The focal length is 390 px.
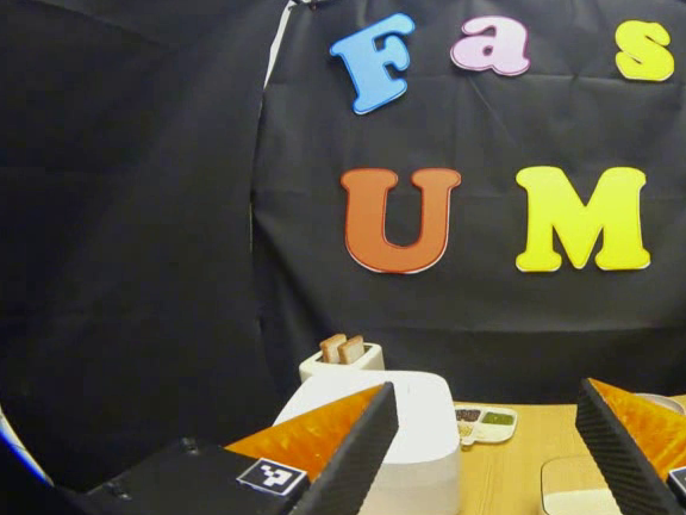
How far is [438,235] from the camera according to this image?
862mm

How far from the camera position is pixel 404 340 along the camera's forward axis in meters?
0.89

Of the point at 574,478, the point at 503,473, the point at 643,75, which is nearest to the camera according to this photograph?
the point at 574,478

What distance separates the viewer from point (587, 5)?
66.4cm

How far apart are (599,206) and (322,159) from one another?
71.0cm

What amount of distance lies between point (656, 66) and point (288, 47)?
3.528ft

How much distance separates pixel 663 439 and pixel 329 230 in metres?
0.91

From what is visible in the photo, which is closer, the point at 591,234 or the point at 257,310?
the point at 591,234

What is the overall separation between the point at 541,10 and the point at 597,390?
1109 millimetres

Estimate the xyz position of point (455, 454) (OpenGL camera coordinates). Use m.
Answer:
(0.093, -0.236, -0.339)

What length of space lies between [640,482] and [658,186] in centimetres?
89.3

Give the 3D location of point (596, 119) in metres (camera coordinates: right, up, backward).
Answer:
(0.574, 0.375, -0.693)

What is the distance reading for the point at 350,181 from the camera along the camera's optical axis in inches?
37.42

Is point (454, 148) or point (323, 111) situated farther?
point (323, 111)

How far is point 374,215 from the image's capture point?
923 mm

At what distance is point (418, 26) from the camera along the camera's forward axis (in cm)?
88.5

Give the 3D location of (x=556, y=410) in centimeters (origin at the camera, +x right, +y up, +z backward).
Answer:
(40.9, -38.5, -65.3)

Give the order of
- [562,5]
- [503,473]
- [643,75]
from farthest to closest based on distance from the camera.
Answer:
[562,5] > [643,75] > [503,473]

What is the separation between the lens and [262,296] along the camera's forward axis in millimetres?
1011

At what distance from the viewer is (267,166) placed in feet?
3.31

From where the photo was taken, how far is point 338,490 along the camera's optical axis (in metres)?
0.09

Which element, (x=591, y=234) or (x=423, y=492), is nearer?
(x=423, y=492)

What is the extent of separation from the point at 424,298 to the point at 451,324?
9.4cm
